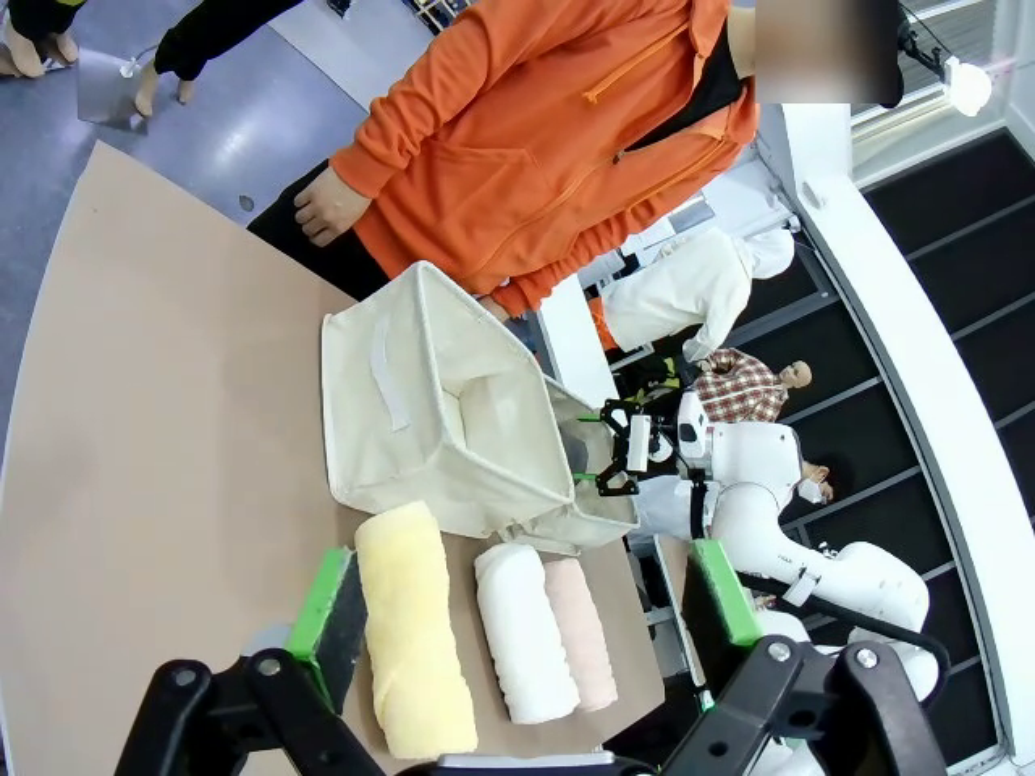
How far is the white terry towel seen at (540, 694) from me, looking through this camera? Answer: That's 584 millimetres.
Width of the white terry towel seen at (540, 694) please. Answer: Close to 77 millimetres.
